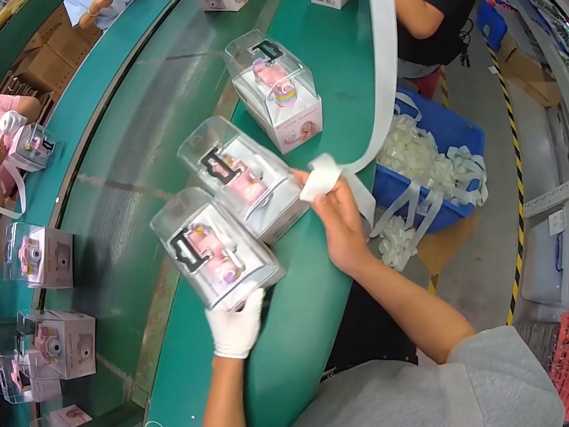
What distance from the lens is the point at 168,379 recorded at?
1.384ft

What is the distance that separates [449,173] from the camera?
1007mm

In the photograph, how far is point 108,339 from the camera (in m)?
0.463

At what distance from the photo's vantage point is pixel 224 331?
1.222 feet

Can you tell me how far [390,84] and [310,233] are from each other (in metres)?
0.280

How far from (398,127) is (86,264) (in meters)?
1.231

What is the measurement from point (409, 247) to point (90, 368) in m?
1.210

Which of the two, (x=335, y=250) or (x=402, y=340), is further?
(x=402, y=340)

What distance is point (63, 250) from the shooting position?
0.502 m

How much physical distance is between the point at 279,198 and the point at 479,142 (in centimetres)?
102.1

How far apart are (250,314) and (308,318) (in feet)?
0.363

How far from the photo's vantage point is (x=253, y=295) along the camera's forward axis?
14.27 inches

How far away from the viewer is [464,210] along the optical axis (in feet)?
2.749

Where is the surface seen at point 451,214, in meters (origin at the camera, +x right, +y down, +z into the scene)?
(0.627, -0.005, 0.869)

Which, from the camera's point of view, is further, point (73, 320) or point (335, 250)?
point (73, 320)

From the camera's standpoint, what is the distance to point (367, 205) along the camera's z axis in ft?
1.454

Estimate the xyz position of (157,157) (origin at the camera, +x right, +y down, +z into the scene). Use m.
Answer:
(-0.285, -0.133, 0.557)

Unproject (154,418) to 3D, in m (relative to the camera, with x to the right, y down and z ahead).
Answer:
(-0.264, 0.438, 0.399)

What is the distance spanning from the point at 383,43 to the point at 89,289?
2.491 ft

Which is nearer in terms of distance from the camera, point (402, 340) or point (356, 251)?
point (356, 251)

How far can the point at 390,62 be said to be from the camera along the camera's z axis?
33.4 cm
